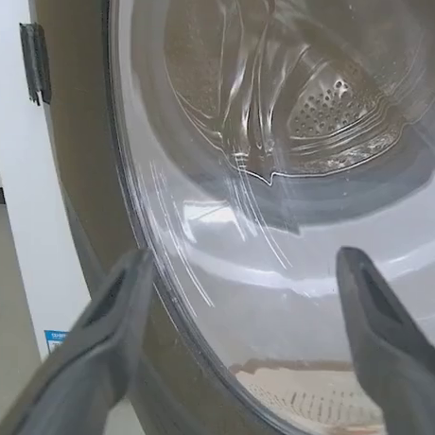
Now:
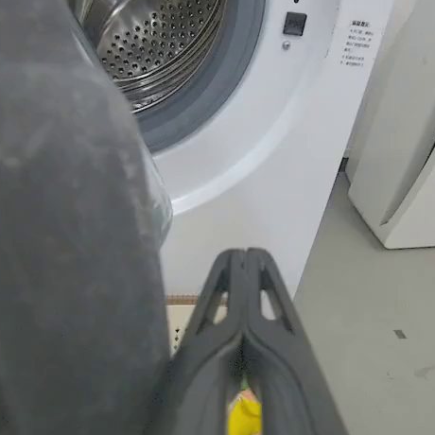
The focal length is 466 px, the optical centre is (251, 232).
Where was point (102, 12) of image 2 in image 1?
[300, 80]
